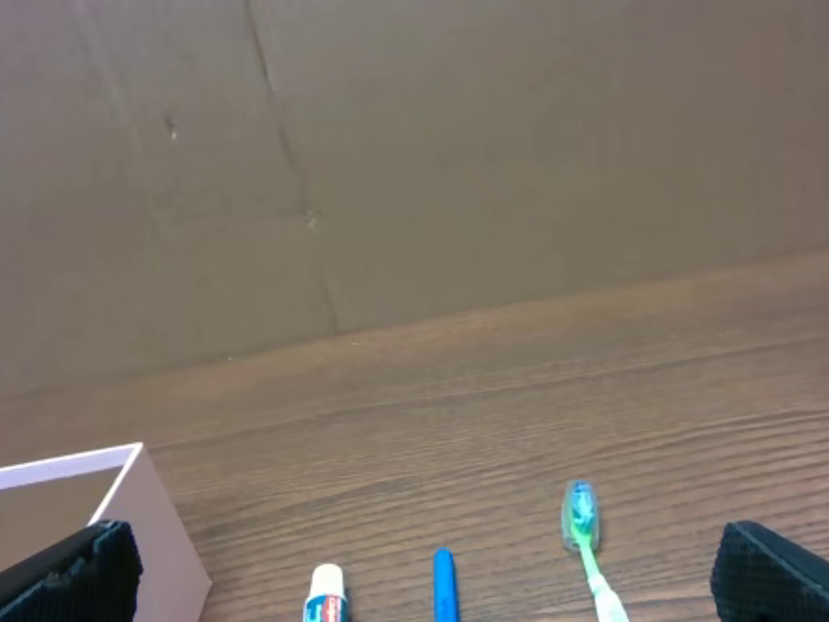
[request] How much reach is still needed along the approach axis to get level with the blue razor at (446, 604)?
A) 309 millimeters B) 142 millimeters
[reply] B) 142 millimeters
[request] Shift the hand to face the blue razor at (446, 604): how much over and up or down?
A) right: 13 millimeters, up: 170 millimeters B) right: 13 millimeters, down: 170 millimeters
[reply] B) right: 13 millimeters, down: 170 millimeters
[request] How far off is the toothpaste tube at (324, 619) from the hand's fingertips?
A) 107 millimeters B) 24 millimeters C) 50 millimeters D) 227 millimeters
[reply] D) 227 millimeters
[request] To aim straight at the green toothbrush at (599, 581), how far up or down in the gripper's frame should the gripper travel?
A) down: 159 millimeters B) up: 159 millimeters
[reply] A) down: 159 millimeters
[request] Compared with the jaws, is the green toothbrush at (599, 581) on the left or the right?
A) right B) left
[reply] A) right
